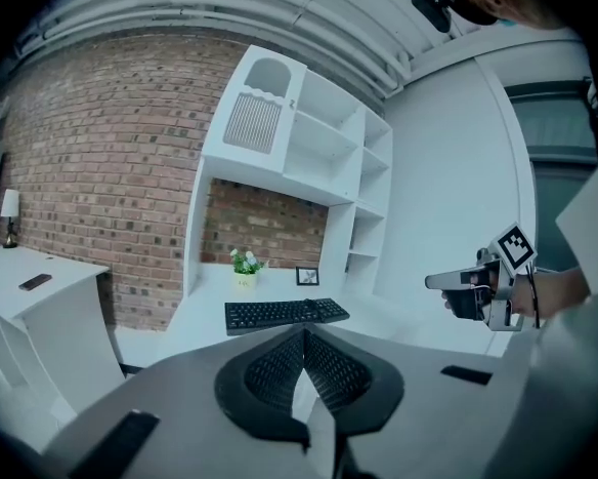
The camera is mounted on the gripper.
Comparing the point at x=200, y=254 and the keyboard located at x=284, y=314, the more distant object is the point at x=200, y=254.
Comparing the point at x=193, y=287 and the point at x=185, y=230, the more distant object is the point at x=185, y=230.
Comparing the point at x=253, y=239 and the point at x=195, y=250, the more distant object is the point at x=253, y=239.
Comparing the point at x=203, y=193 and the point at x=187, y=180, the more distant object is the point at x=187, y=180.
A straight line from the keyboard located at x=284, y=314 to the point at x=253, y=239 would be 19.7 inches long.
